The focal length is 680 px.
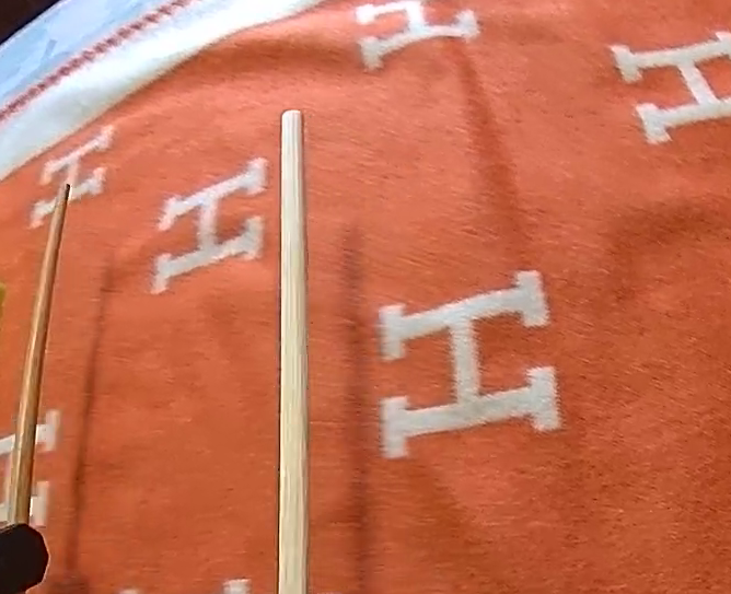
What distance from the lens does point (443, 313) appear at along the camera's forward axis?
0.603 ft

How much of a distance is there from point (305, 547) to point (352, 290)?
90mm

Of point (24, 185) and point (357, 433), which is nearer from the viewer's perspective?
point (357, 433)

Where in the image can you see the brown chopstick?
(31, 407)

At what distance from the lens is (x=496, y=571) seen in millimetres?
144

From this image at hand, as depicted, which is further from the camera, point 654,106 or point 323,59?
point 323,59

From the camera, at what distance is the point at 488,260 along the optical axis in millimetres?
186

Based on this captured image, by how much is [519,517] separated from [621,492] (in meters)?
0.025

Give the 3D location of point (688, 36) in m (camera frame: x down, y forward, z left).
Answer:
(-0.093, 0.198, -0.109)

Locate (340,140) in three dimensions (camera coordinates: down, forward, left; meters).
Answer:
(-0.055, 0.233, 0.008)

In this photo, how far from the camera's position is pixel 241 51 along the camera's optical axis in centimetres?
28.4

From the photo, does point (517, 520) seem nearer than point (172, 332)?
Yes

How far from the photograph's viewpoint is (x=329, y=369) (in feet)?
0.621

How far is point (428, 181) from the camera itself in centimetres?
20.8

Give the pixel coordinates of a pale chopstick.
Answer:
[289, 364]

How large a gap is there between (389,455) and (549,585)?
0.175 feet

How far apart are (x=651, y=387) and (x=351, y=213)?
106 mm

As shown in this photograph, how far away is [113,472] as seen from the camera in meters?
0.204

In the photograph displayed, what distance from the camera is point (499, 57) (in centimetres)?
22.3
